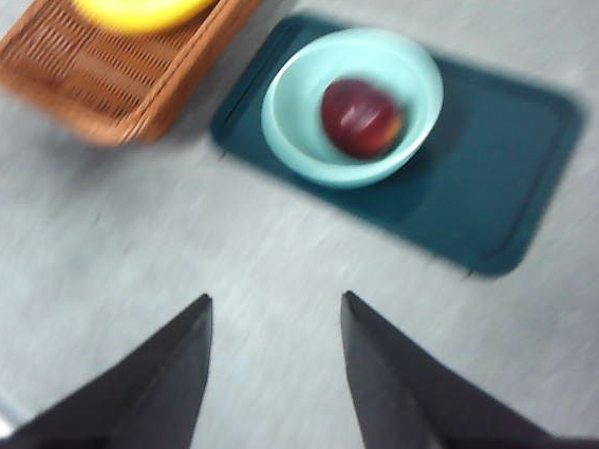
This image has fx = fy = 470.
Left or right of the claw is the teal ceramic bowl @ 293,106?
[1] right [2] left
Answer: 1
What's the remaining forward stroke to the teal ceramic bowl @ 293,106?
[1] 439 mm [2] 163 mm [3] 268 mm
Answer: 3
